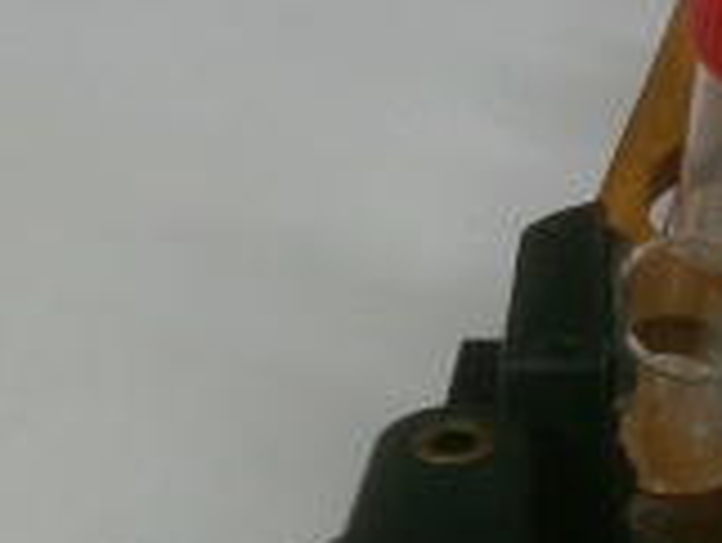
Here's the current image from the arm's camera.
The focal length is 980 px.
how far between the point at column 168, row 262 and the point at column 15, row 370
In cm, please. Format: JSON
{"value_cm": 3.8}
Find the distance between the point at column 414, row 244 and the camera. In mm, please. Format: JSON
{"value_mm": 231}
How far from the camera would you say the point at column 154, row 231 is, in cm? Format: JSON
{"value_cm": 24.7}
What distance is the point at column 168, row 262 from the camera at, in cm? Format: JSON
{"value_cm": 24.0}
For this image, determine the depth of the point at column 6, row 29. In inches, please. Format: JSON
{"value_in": 11.8}
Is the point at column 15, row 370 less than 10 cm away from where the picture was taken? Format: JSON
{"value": false}
